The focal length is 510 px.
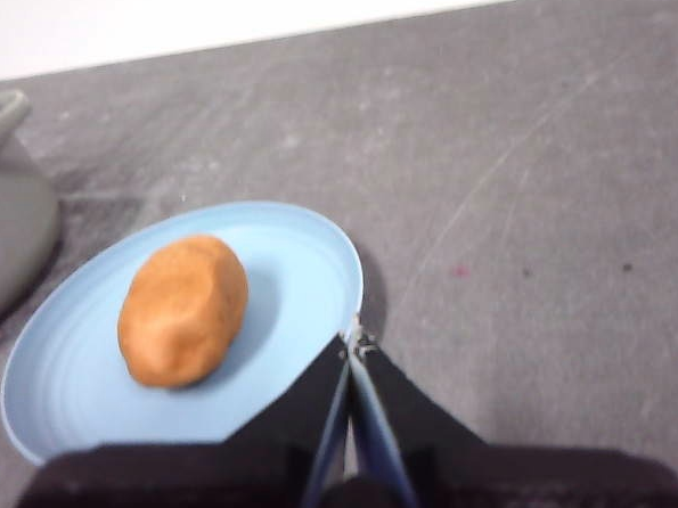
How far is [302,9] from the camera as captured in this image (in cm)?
73.5

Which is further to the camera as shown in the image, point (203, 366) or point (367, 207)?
point (367, 207)

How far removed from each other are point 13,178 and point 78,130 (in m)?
0.310

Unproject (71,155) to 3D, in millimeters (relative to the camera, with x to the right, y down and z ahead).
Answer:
(-288, -107, 563)

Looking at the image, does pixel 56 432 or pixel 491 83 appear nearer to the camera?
pixel 56 432

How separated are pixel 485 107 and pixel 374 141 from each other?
0.105 meters

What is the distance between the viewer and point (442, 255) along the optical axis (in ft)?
1.047

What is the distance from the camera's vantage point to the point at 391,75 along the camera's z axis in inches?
21.98

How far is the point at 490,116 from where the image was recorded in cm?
44.1

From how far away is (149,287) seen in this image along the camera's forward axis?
0.257m

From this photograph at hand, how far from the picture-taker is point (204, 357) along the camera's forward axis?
25.5 cm

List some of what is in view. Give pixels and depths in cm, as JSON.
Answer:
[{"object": "potato", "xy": [185, 309], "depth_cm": 24.7}, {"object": "plate", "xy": [310, 270], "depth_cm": 32.6}]

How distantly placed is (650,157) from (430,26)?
1.292ft

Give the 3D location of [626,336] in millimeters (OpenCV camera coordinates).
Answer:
(139, 40, 247)

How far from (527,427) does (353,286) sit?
4.51 inches

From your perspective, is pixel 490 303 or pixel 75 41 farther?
pixel 75 41

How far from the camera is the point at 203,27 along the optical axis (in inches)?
30.60

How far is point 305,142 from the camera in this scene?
0.477m
